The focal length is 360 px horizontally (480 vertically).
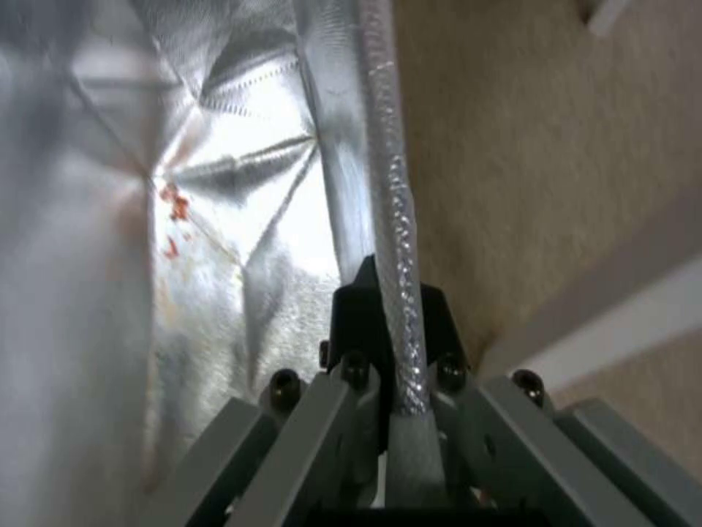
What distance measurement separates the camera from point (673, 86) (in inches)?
21.60

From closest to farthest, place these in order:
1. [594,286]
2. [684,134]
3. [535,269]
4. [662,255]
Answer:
[662,255], [594,286], [535,269], [684,134]

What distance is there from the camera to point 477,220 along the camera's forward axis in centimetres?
41.6

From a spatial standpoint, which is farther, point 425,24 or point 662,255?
point 425,24

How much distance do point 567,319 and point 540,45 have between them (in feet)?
1.487

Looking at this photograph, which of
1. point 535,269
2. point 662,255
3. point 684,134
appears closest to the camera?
point 662,255

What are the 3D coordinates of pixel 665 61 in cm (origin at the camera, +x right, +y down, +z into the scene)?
(50.5, -24.8, 56.9)

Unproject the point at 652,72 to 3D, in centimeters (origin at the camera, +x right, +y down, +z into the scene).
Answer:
(47.2, -22.9, 55.5)

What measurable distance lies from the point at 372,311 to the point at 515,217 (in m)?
0.368

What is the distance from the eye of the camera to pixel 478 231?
0.412 metres

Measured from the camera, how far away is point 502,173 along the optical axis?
0.446 meters

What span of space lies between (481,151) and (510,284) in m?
0.138

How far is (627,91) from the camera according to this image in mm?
532

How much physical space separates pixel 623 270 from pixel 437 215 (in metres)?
0.232

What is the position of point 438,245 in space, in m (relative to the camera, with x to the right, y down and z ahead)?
(0.095, -0.017, 0.397)

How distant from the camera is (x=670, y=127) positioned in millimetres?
516

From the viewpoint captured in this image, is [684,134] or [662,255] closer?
[662,255]

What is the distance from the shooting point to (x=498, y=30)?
1.768ft

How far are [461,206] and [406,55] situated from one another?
0.190m

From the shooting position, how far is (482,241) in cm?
40.8

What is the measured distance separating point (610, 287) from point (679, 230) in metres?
0.038

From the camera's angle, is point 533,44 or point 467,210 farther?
point 533,44

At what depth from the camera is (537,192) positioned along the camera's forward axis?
44.2 cm
